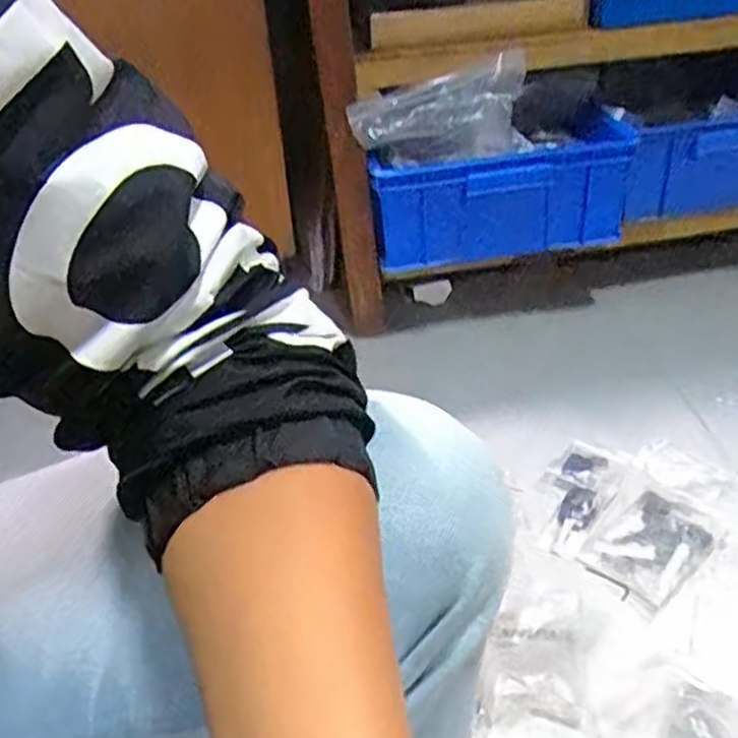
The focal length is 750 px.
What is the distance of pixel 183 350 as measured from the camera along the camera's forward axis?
9.55 inches

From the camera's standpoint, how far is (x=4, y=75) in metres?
0.190

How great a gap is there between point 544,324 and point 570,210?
211 millimetres

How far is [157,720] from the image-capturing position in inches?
11.38

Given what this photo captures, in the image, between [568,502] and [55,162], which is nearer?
[55,162]

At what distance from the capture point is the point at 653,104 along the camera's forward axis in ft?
2.924

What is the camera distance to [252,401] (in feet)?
0.772

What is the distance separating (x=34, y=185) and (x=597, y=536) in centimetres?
70.9

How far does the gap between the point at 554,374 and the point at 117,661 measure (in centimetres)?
97.6

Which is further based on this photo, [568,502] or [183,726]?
[568,502]

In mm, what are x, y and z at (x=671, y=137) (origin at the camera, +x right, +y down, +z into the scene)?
(371, -284, 919)

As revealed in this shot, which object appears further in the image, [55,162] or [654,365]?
[654,365]

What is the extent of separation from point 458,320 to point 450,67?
418 mm

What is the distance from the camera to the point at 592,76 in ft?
2.829

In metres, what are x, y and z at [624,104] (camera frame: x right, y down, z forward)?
(0.319, -0.331, 0.937)

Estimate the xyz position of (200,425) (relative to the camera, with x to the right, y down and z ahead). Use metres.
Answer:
(-0.053, 0.018, 0.235)

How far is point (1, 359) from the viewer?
21.8cm

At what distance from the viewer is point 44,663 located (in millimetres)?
299

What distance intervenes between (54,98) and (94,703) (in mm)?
224

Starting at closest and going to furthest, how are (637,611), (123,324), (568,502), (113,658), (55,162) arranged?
1. (55,162)
2. (123,324)
3. (113,658)
4. (637,611)
5. (568,502)

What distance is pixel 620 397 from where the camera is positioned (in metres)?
1.098

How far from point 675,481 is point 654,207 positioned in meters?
0.453

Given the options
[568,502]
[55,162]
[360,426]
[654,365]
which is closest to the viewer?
[55,162]
